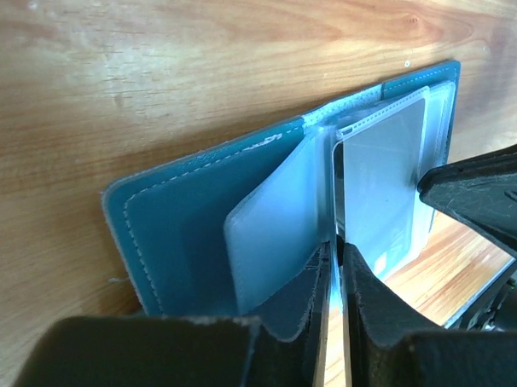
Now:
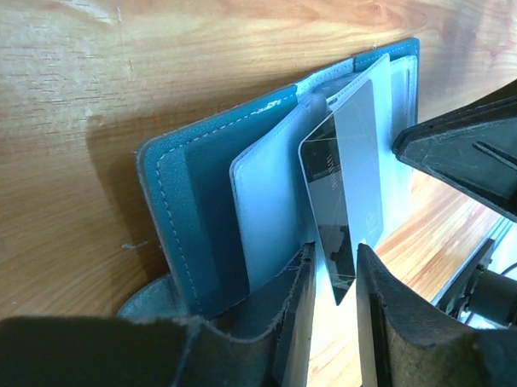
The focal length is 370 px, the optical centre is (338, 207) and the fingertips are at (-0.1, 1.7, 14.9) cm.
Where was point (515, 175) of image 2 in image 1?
out of view
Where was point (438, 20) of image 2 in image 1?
[486, 30]
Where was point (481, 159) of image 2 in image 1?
[514, 209]
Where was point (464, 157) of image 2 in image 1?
[495, 204]
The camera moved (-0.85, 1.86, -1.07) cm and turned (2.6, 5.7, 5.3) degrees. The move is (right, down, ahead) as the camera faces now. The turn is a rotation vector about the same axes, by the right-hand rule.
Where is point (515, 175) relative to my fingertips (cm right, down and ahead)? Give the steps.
Match in image 1: out of view, so can't triangulate
Depth ≈ 19.1 cm
Right of the camera = (x − centre x) × depth / focal length = (515 − 338) × 19.1 / 370 = 9.1 cm
Down from the camera = (y − centre y) × depth / focal length = (175 − 207) × 19.1 / 370 = -1.7 cm
Offset = (right, down, depth) − fingertips = (9.1, -1.7, 19.1) − (-0.1, 1.7, 14.9) = (9.2, -3.4, 4.2) cm
Is that point where the fingertips would close? no
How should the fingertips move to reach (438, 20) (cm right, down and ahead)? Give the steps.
Match in image 1: (486, 30)
Lens distortion: small
With the camera's turn undone = (486, 30) rotated by (-2.6, -5.7, -5.3) degrees = (427, 45)
Parallax in y = 45 − 20 = 25 px
Pixels from centre = 45 − 207 = -162 px
Depth = (focal length × move down − pixels from centre × move ahead) / parallax = (370 × 1.86 − (-162) × (-1.07)) / 25 = (688.2 − 173.34) / 25 = 514.86 / 25 = 20.6 cm
Right of the camera = (x − centre x) × depth / focal length = (438 − 338) × 20.6 / 370 = 5.6 cm
Down from the camera = (y − centre y) × depth / focal length = (20 − 207) × 20.6 / 370 = -10.4 cm
Offset = (right, down, depth) − fingertips = (5.6, -10.4, 20.6) − (-0.1, 1.7, 14.9) = (5.7, -12.1, 5.7) cm
Is that point where the fingertips would close? no
